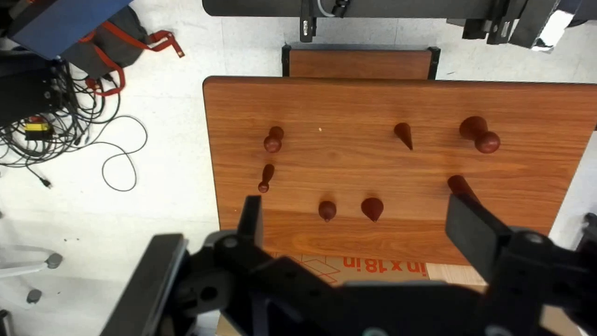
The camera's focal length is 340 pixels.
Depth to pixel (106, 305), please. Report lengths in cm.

approximately 213.2 cm

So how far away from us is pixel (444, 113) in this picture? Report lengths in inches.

approximately 20.7 in

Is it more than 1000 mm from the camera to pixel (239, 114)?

no

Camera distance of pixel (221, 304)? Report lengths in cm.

approximately 11.5 cm

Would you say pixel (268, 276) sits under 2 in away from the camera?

no

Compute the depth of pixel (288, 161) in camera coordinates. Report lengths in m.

approximately 0.600 m

